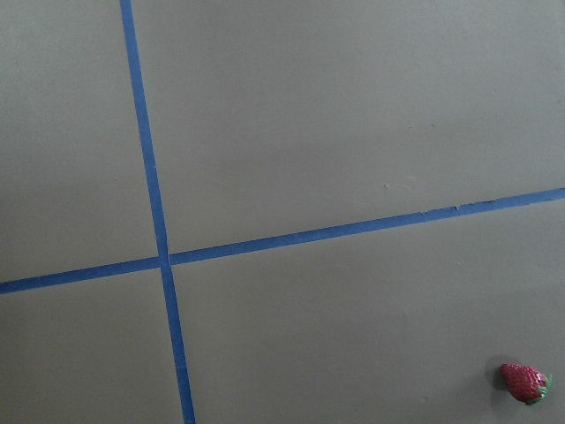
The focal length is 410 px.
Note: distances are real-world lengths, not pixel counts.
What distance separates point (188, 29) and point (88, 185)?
16.7cm

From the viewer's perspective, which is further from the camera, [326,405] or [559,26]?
[559,26]

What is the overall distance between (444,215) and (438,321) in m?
0.096

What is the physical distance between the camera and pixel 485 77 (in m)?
0.383

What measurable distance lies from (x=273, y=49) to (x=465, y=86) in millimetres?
182

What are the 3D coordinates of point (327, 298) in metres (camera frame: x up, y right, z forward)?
(-0.075, 0.040, 0.367)

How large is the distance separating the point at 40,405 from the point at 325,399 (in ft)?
0.814

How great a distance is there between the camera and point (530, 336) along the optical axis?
371mm

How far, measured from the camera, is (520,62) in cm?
38.5

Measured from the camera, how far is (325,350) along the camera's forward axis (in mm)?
365

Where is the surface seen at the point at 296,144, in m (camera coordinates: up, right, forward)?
(0.064, 0.012, 0.373)

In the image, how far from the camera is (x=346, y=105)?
377 millimetres

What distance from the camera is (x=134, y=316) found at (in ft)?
1.182

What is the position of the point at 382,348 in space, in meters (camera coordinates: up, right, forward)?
(-0.120, 0.089, 0.366)

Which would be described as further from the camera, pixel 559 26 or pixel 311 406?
pixel 559 26

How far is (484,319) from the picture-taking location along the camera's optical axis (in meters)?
0.371

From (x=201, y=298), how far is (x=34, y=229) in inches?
6.26

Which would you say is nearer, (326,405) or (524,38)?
(326,405)

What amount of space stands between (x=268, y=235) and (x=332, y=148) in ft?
0.321

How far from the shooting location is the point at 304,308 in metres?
0.366

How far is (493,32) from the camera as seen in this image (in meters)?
0.386
